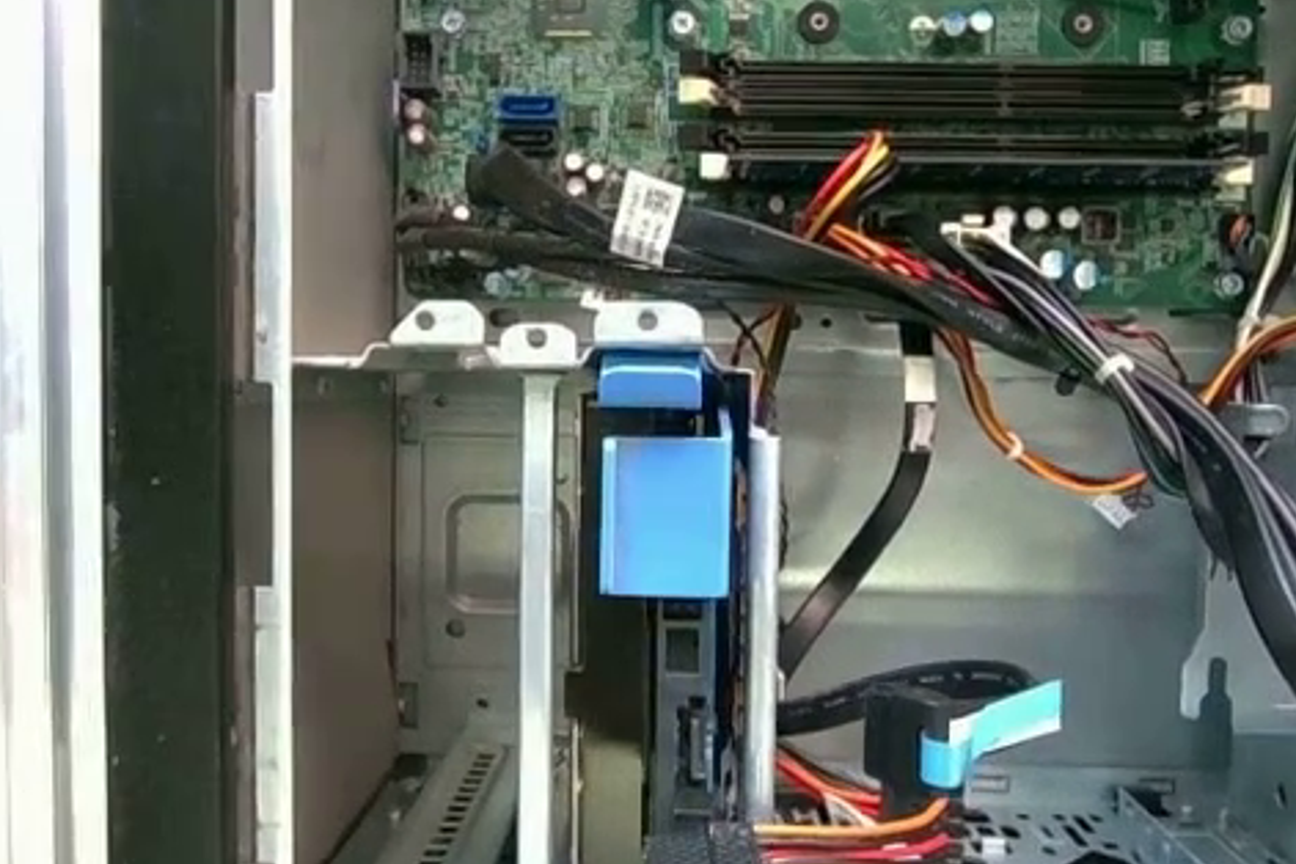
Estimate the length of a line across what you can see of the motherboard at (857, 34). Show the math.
Actual size: about 24.1 cm
Edges: (403, 34), (1258, 34)
Apparent size = 1258 - 403 = 855 px
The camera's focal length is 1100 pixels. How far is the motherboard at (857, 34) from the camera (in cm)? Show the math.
Depth = focal length * actual size / apparent size = 1100 * 24.1 / 855 = 31.0 cm
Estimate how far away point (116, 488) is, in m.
0.163
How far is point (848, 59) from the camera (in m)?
0.311
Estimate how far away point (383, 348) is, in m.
0.181
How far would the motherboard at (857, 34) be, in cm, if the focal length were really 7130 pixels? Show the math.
Depth = focal length * actual size / apparent size = 7130 * 24.1 / 855 = 201.0 cm
